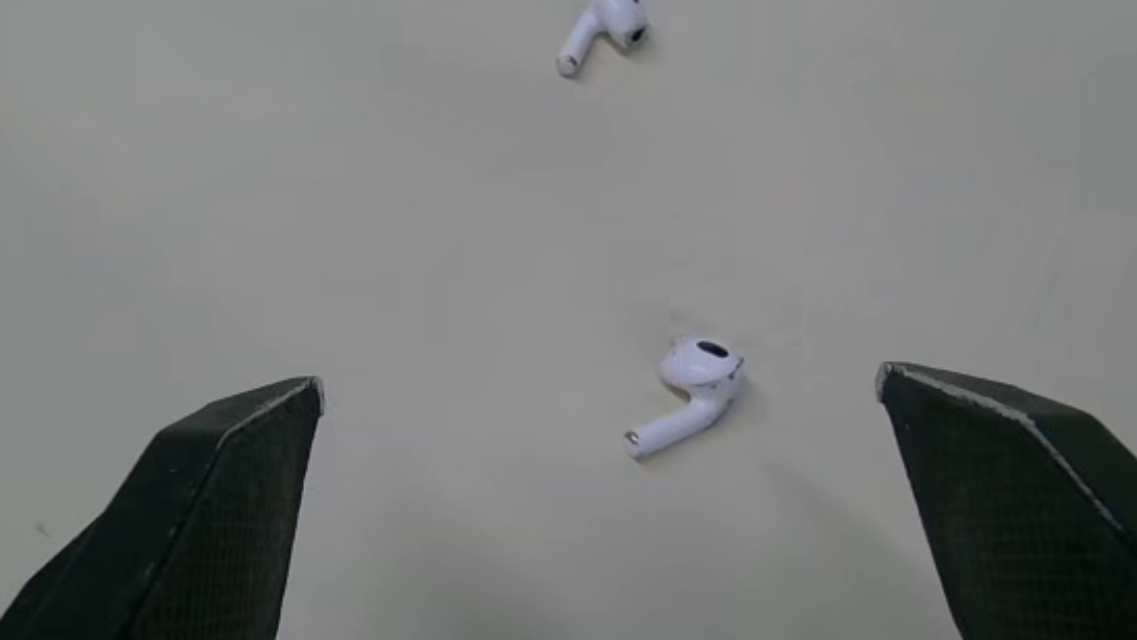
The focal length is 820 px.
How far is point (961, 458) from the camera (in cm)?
8.4
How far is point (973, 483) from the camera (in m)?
0.081
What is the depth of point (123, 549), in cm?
6.2
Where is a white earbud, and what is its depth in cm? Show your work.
Location: (612, 13)
Opposite edges: (567, 40), (641, 6)
Size in pixels = √((641 − 567)² + (40 − 6)²) = 81 px
Physical size ≈ 2.2 cm
Depth = focal length × physical size ÷ size in pixels = 820 × 2.2 ÷ 81 = 22.3 cm
